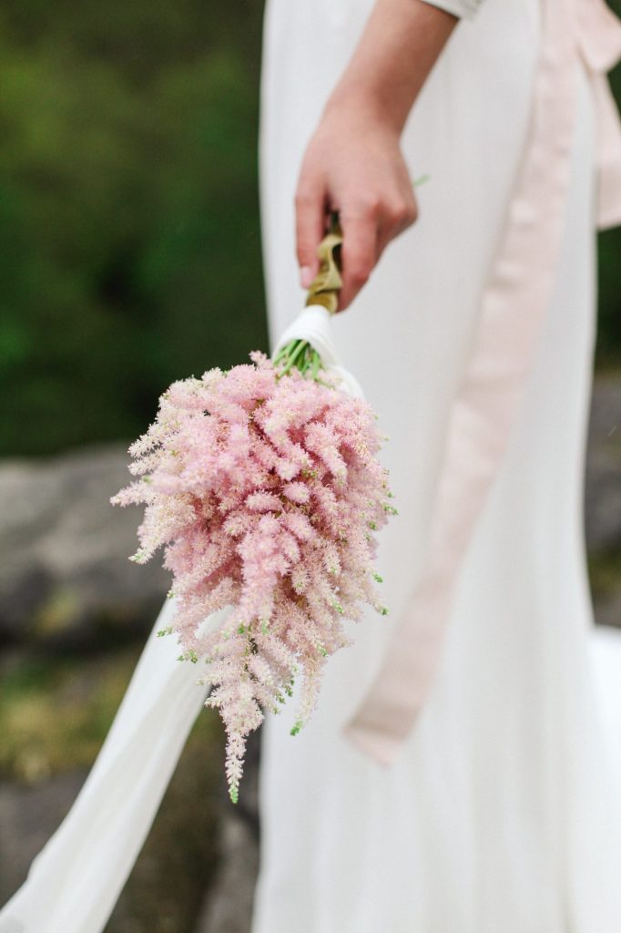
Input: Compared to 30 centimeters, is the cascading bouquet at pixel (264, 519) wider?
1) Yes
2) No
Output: 2)
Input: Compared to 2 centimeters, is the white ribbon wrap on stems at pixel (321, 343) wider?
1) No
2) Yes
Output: 2)
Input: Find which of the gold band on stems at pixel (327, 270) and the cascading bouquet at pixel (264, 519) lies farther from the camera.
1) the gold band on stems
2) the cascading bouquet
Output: 1)
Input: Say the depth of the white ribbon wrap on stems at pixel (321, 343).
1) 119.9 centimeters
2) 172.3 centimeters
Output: 1)
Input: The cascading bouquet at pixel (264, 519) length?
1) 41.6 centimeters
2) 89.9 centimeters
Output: 1)
